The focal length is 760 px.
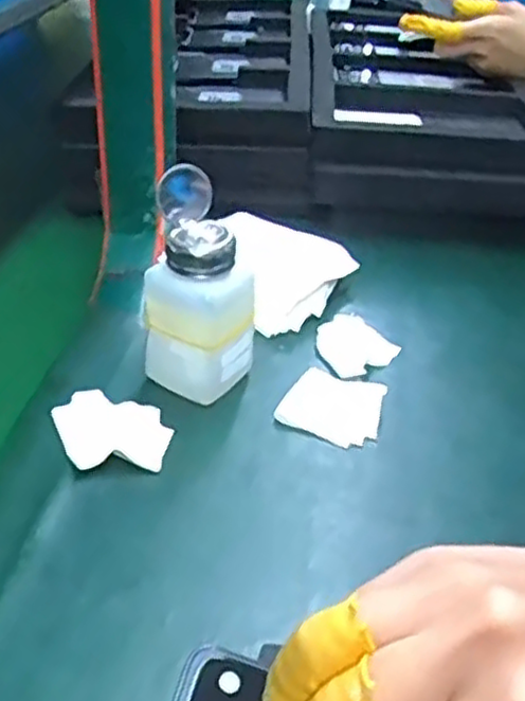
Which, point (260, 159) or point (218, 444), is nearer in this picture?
point (218, 444)

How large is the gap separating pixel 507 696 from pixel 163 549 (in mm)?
216

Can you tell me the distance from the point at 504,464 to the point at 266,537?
0.151 m

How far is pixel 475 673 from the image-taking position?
0.203m

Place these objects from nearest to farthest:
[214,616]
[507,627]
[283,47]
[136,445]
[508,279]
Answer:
1. [507,627]
2. [214,616]
3. [136,445]
4. [508,279]
5. [283,47]

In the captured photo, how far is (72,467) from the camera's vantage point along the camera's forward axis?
0.407 meters

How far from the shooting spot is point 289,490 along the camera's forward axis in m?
0.415

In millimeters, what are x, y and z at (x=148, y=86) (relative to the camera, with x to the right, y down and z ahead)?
(-73, -170, 481)

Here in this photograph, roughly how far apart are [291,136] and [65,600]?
41.2 cm

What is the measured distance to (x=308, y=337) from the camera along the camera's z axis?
52.1 centimetres

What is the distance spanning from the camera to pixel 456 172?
614mm

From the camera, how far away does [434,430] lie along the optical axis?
45.9 centimetres

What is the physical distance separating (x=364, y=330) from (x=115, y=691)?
277 mm

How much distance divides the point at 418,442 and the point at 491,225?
0.806ft

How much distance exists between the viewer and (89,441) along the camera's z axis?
42.0cm

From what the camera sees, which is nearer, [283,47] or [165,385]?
[165,385]

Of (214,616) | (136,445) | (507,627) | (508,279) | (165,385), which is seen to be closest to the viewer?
(507,627)

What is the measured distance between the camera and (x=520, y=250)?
24.13 inches

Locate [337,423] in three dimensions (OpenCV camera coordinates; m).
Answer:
(0.044, 0.043, 0.449)

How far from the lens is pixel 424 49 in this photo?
84.2 centimetres

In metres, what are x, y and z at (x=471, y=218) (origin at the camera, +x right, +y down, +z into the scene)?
(0.171, -0.108, 0.613)

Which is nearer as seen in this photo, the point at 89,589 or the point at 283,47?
the point at 89,589

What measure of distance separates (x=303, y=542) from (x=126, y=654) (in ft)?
0.329
